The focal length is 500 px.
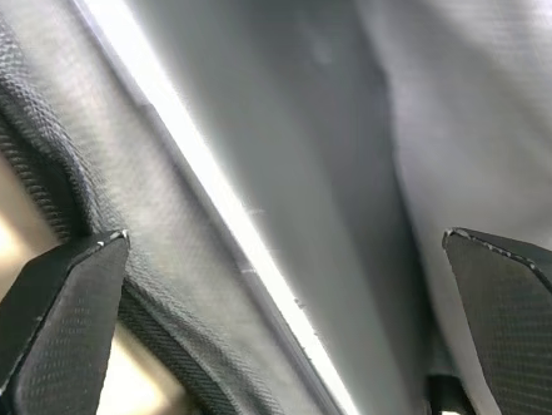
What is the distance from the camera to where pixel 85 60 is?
0.090m

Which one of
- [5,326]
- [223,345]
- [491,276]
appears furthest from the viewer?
[223,345]

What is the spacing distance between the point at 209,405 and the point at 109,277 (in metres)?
0.057

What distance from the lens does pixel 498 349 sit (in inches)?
3.40

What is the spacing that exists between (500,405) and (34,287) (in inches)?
3.09

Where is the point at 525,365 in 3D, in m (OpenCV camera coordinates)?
(0.039, 0.025, 0.078)

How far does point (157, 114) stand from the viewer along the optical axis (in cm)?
10.3

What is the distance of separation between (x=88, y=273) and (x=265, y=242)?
60mm

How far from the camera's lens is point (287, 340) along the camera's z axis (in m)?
0.135

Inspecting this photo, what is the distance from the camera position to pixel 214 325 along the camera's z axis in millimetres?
121

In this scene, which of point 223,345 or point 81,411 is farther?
point 223,345

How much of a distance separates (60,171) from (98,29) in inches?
1.10

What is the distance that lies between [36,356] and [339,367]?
0.117 metres

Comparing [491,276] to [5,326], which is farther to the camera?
[491,276]

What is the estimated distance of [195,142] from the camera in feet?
0.370

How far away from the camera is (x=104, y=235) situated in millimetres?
92

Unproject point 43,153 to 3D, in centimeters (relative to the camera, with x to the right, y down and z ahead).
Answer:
(-4.2, -1.0, 8.7)

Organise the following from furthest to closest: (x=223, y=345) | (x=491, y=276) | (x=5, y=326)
(x=223, y=345) → (x=491, y=276) → (x=5, y=326)

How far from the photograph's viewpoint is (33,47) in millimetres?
82

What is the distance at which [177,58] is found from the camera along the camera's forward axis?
111 millimetres

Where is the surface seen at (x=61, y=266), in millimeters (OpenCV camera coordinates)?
(-33, 9, 75)
